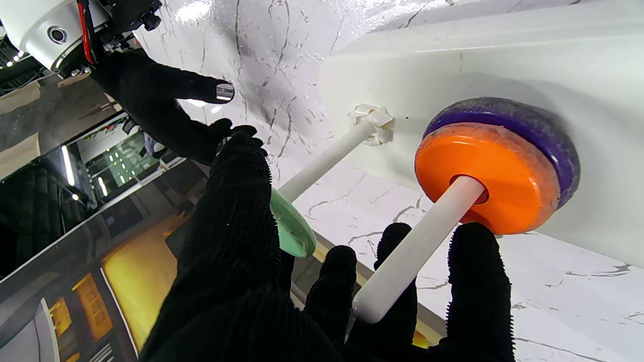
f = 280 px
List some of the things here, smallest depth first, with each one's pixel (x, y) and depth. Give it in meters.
purple ring: [539, 126], 0.084 m
orange ring: [522, 186], 0.086 m

